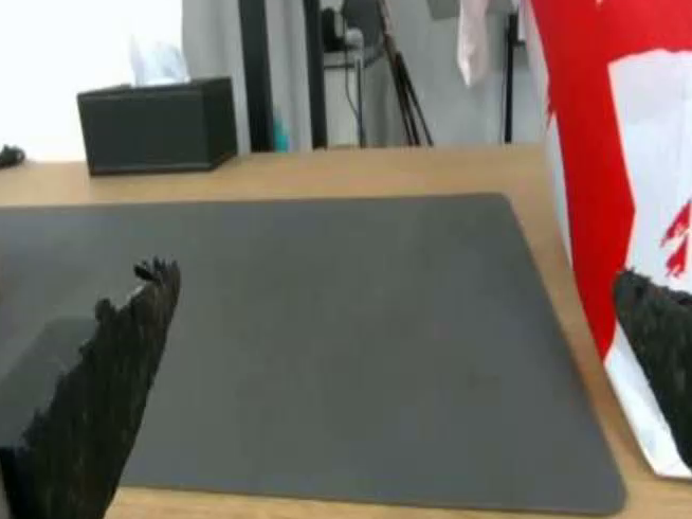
Okay, how far behind the spot at (653,460) does the spot at (85,229) sit?
(A) 35 centimetres
(B) 18 centimetres
(C) 141 centimetres
(D) 71 centimetres
Answer: (A)
Okay, how far behind the spot at (501,412) does the spot at (372,42) sit?
(A) 125 centimetres
(B) 233 centimetres
Answer: (B)
Okay, how far behind the spot at (576,123) does the spot at (560,324) sit?
(A) 5 centimetres
(B) 17 centimetres
(C) 9 centimetres
(D) 3 centimetres
Answer: (C)
How far does the camera sit from the spot at (294,346)?
(A) 35 centimetres
(B) 72 centimetres
Answer: (A)
how far away is the spot at (653,460) from the spot at (576,123)
(A) 12 centimetres
(B) 29 centimetres
(C) 19 centimetres
(D) 8 centimetres
Answer: (A)
What is the true 3D distance from the spot at (85,229) to the spot at (560,324)?
(A) 23 centimetres
(B) 50 centimetres
Answer: (B)
